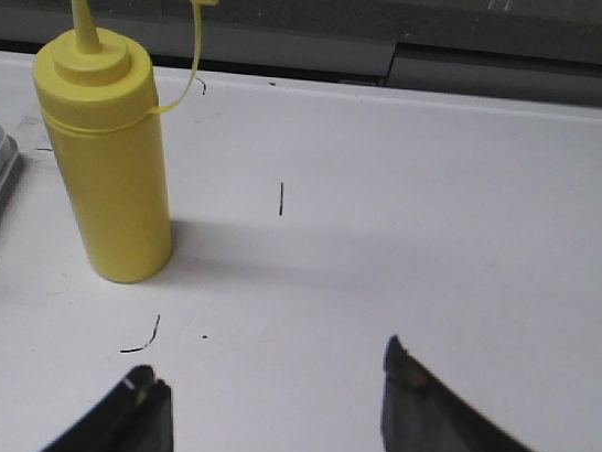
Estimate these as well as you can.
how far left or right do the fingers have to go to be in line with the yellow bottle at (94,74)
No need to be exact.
That's 88 mm left.
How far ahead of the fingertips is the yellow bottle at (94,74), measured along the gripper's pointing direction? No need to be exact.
Around 185 mm to go.
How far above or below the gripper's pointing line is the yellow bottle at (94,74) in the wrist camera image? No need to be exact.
About 58 mm up.
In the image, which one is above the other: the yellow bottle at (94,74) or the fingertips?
In the image, the yellow bottle at (94,74) is above the fingertips.
